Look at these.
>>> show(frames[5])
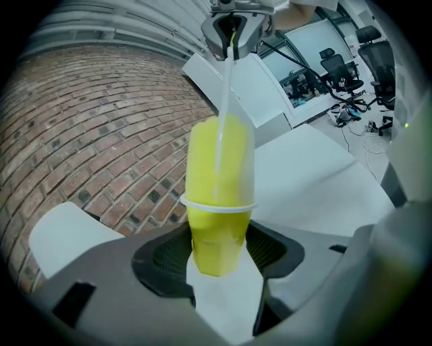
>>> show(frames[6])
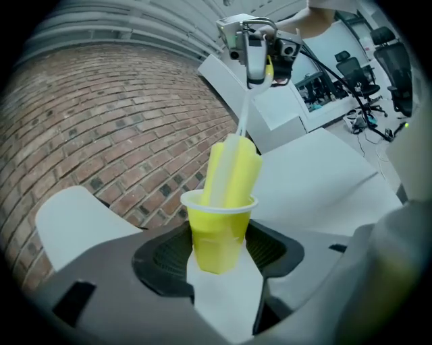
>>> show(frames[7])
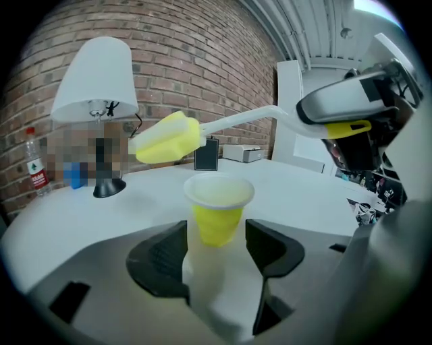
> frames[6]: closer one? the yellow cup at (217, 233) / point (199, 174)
Pretty sure it's the yellow cup at (217, 233).
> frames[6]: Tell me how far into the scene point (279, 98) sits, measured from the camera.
That's 62.9 in.
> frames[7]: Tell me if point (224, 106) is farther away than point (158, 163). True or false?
true
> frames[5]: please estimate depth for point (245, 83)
Roughly 65.4 in.
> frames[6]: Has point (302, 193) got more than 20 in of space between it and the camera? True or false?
false
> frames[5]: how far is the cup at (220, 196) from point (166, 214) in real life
It comes to 15.6 in.
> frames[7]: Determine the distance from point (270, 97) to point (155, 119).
Somewhere around 48.5 in.
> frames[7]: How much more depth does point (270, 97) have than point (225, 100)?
Approximately 15.7 in.
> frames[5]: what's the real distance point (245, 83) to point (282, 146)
Best guess: 80.8 in.
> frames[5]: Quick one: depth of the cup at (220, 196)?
It's about 2.6 in away.
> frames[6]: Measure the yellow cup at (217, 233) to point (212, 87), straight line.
Around 64.2 in, point to point.
